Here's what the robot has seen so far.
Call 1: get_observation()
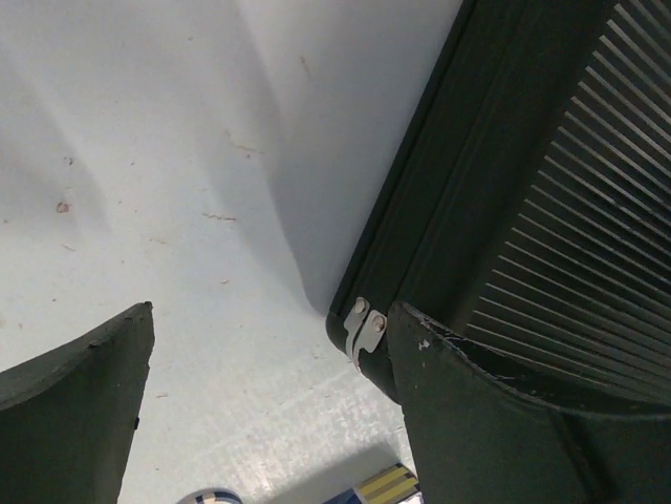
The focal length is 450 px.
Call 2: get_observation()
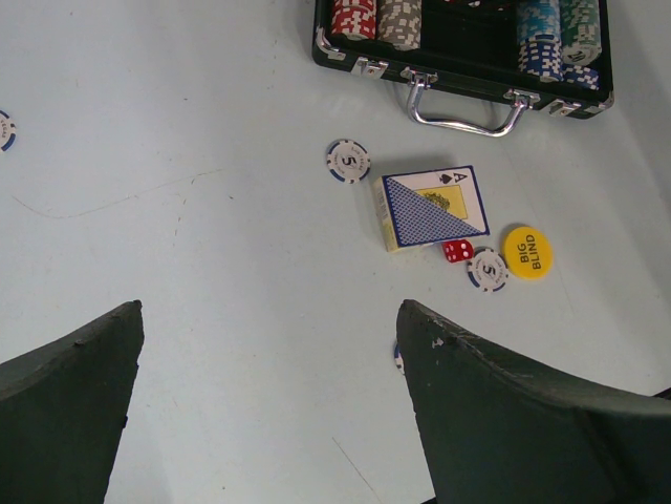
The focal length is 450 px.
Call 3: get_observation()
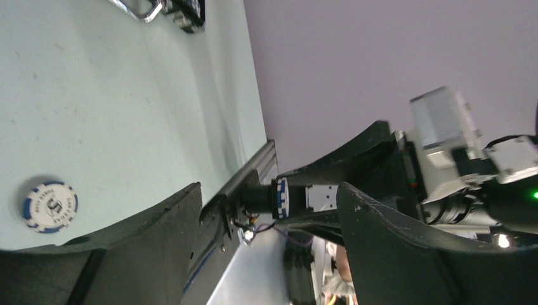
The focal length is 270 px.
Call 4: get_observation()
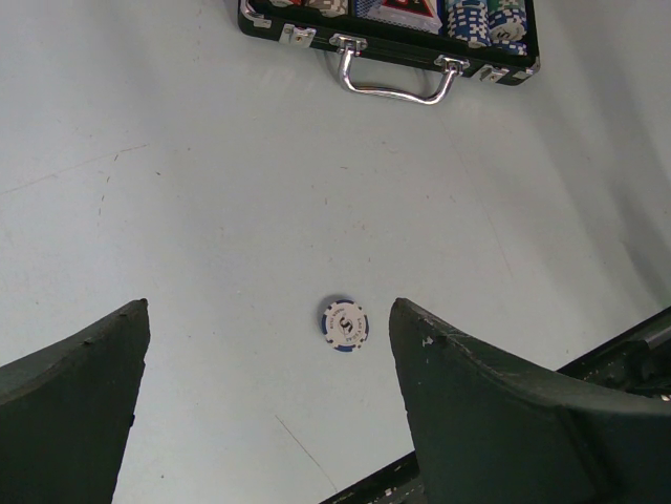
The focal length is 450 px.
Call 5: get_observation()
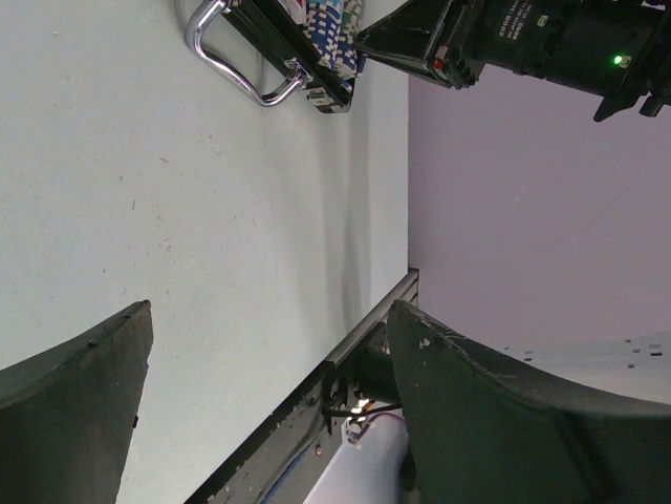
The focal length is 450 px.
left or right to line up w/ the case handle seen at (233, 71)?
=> left
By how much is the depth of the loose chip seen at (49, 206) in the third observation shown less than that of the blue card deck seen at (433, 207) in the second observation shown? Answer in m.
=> 0.174 metres
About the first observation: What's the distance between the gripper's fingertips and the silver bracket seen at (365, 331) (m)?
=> 0.047 metres
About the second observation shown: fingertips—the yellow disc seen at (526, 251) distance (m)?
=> 0.361 metres
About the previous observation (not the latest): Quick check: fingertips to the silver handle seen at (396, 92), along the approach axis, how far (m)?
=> 0.304 metres
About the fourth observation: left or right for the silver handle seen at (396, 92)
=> right
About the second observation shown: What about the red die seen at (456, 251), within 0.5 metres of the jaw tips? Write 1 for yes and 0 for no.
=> 1
